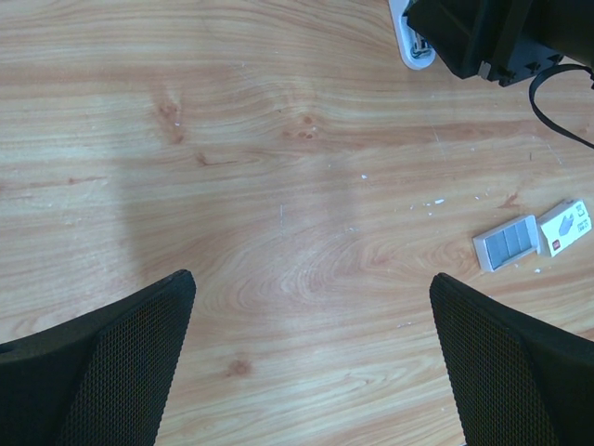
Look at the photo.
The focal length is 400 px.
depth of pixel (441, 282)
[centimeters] 13.4 cm
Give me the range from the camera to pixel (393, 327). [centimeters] 31.1 cm
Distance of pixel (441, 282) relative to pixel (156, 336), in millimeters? 92 mm
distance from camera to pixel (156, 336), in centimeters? 11.5 cm
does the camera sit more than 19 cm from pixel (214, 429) yes
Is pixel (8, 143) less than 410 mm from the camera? yes
